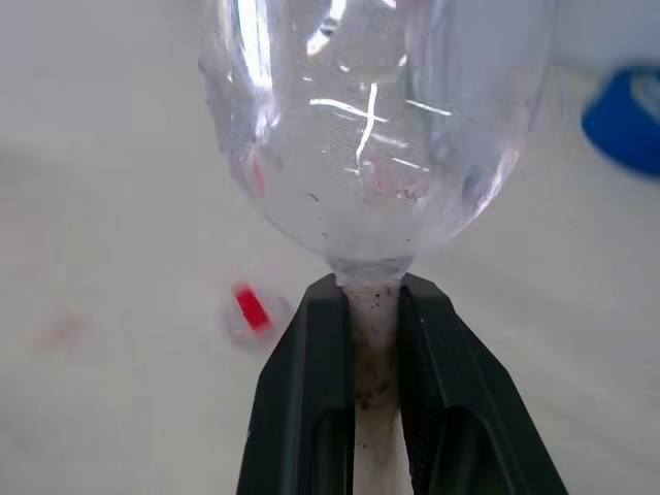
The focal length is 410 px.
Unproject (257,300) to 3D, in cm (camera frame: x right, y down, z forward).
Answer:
(-4.4, 3.4, 26.4)

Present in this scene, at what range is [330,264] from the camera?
0.278 ft

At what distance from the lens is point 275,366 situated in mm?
66

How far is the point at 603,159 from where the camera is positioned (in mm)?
401

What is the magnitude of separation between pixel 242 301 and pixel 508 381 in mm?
216

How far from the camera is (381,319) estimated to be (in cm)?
7.9

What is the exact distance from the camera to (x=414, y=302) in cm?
7.5

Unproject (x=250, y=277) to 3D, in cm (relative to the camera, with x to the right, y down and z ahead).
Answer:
(-5.1, 2.0, 27.3)

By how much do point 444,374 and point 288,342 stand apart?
0.026 m

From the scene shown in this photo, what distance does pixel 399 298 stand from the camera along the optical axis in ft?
0.263

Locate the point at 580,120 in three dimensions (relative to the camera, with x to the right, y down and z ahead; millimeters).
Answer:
(272, -137, 429)

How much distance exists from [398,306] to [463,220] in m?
0.026

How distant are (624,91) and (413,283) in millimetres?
448

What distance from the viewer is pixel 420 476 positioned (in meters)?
0.067

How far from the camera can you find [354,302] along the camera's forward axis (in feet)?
0.263

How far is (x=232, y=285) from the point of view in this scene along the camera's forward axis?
0.883 ft
